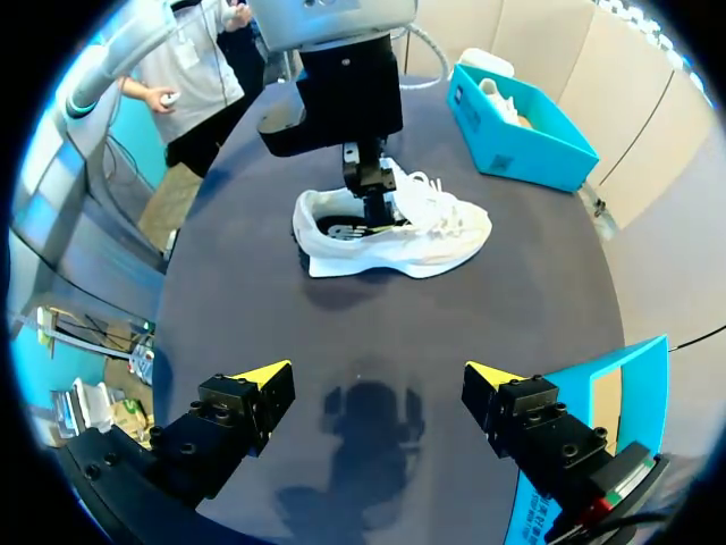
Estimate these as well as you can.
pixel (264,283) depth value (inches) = 13.4
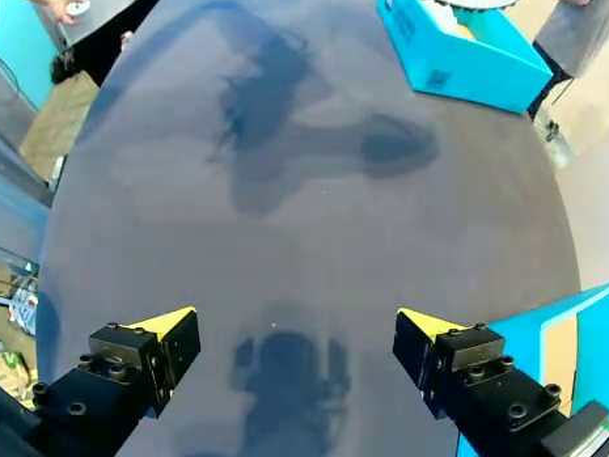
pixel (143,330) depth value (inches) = 2.9
